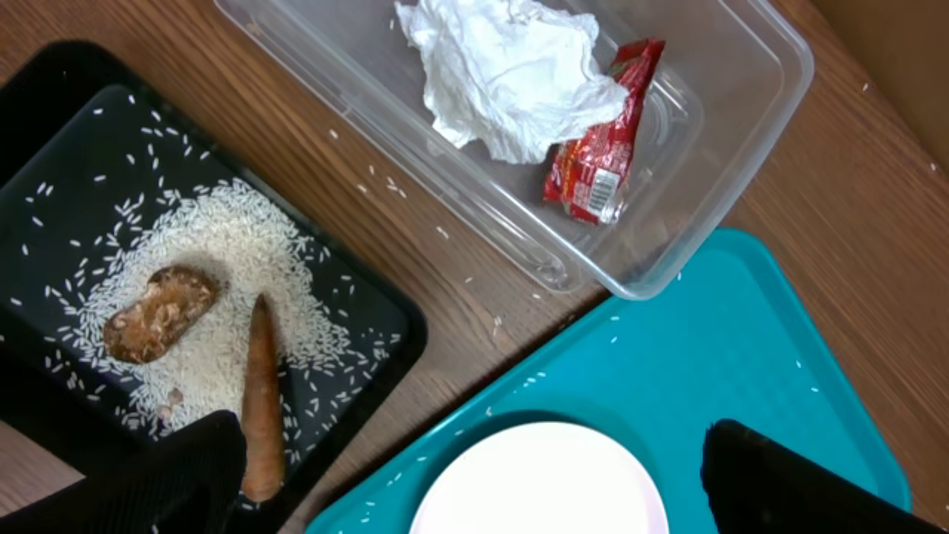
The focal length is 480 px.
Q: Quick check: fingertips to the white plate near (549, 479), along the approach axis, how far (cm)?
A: Approx. 16.9cm.
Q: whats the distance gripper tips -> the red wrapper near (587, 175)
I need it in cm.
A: Estimated at 27.0cm.
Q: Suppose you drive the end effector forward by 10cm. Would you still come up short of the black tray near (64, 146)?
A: yes
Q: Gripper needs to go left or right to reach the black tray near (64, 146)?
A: Should be left.
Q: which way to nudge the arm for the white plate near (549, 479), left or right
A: From what I can see, right.
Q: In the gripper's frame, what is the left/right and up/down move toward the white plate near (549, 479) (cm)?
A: Shift 5.2cm right and 21.1cm down.
